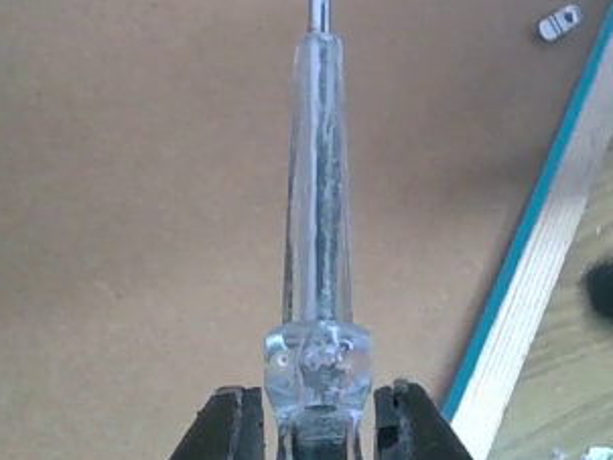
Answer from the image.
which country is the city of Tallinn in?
Estonia
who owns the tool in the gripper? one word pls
Unknown
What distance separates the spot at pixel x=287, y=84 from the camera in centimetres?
Around 25.0cm
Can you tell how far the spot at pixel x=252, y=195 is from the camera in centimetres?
Around 24.1cm
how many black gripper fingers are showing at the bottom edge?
There are two black gripper fingers.
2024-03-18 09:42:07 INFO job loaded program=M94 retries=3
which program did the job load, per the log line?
The job loaded program M94.
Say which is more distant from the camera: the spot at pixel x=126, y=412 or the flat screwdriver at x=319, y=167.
The spot at pixel x=126, y=412
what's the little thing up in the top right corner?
A small metal piece with a hole
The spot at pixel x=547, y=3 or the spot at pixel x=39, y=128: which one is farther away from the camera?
The spot at pixel x=547, y=3
